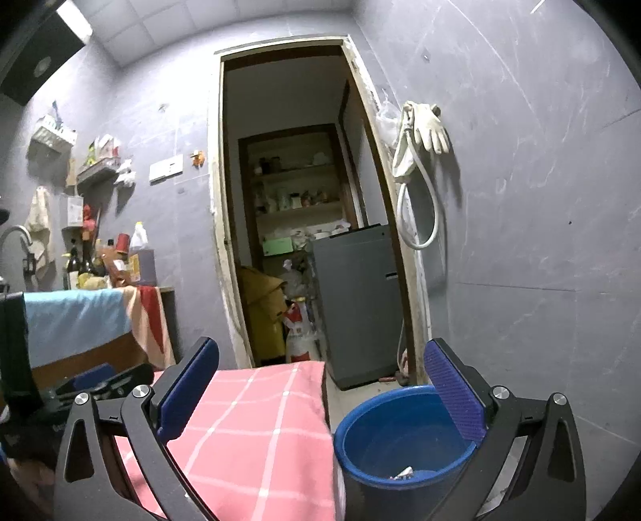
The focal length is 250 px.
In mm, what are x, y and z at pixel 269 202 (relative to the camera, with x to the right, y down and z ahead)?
(-439, -581, 2142)

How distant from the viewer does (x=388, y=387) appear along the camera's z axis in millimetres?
1197

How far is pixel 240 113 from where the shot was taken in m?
1.768

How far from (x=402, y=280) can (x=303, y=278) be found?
2.998 ft

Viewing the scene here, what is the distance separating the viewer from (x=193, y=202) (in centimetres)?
86.2

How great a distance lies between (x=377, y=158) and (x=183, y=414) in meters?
1.121

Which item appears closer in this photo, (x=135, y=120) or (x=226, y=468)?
(x=226, y=468)

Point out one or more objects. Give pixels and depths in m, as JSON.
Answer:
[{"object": "blue bucket", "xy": [400, 437], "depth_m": 0.445}, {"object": "doorway", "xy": [300, 206], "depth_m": 2.167}, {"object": "grey cabinet", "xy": [356, 301], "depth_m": 1.260}, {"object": "pink checked cloth", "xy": [256, 437], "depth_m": 0.270}, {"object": "hose", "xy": [430, 186], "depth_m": 0.769}]

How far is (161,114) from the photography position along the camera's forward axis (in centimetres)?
85.4

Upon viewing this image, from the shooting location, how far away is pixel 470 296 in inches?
28.70

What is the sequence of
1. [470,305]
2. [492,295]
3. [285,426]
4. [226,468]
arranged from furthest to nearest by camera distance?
[470,305] → [492,295] → [285,426] → [226,468]

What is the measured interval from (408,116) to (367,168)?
951 mm

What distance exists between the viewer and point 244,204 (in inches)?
81.83

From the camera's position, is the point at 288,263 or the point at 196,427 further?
the point at 288,263

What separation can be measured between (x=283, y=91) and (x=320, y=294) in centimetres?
158.0

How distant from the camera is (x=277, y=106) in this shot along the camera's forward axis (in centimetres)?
177.0

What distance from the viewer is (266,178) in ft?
7.099

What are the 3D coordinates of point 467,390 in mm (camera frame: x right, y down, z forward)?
(53, 44, 68)
